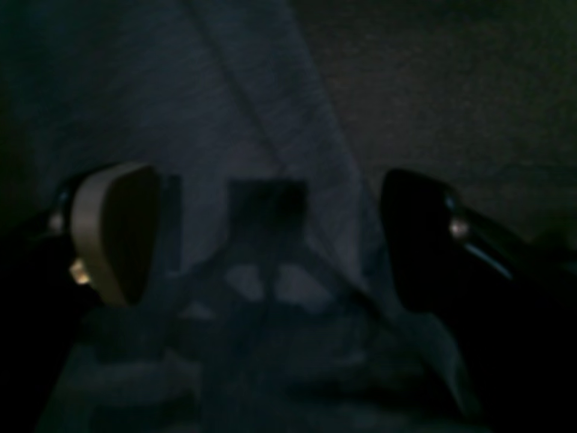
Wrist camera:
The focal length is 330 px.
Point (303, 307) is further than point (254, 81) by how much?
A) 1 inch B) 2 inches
A
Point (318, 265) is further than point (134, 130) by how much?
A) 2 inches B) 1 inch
B
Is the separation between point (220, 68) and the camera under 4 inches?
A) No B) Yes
A
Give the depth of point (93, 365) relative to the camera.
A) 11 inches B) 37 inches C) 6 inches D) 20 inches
C
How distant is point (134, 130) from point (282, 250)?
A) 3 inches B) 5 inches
A
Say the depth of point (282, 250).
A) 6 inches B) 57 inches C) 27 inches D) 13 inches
A
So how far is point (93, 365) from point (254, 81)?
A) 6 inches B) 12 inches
A
